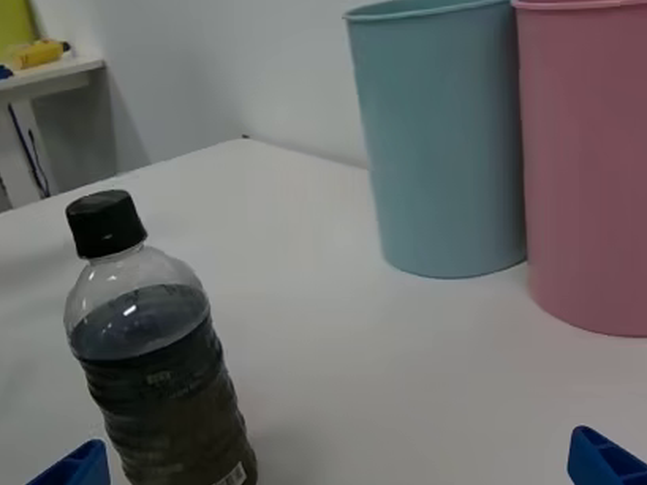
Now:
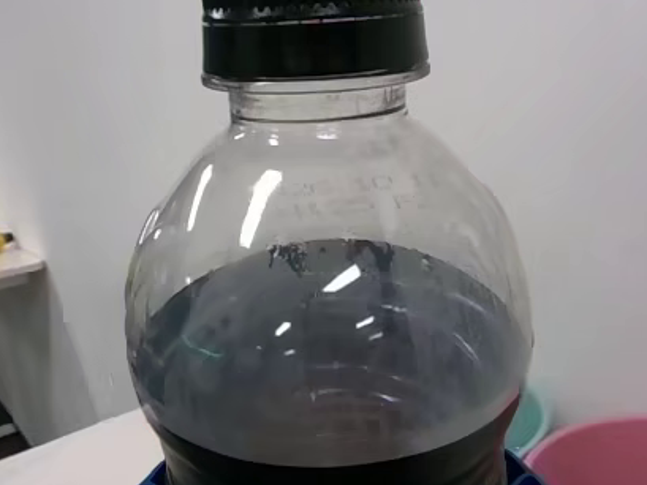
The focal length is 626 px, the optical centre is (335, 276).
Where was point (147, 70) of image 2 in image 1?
out of view
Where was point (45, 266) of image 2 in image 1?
[104, 64]
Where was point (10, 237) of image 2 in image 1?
[66, 46]
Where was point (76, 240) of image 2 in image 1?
[131, 24]
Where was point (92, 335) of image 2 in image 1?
[154, 119]
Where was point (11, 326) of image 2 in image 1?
[74, 143]
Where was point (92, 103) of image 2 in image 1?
out of view
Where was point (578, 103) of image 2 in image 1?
out of view
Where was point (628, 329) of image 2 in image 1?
out of view
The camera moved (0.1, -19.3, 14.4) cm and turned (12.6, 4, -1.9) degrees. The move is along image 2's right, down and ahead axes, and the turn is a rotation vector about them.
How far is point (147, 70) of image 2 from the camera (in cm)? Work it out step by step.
Match in image 1: out of view, so can't triangulate
Depth by eye ≈ 83.2 cm
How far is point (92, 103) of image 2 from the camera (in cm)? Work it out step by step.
Match in image 1: out of view, so can't triangulate
Depth by eye ≈ 102.1 cm
